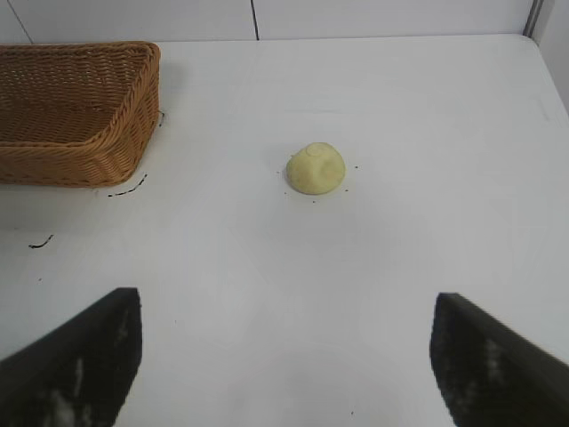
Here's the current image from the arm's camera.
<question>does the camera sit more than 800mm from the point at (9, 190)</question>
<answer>Nope.</answer>
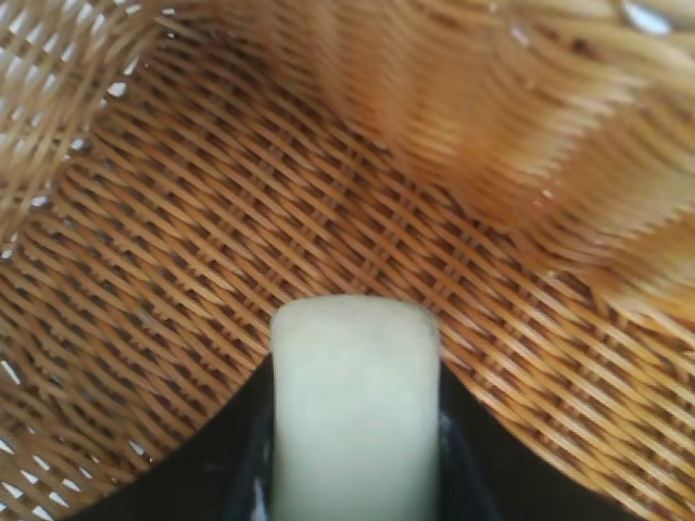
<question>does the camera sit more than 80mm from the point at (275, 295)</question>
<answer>Yep.</answer>
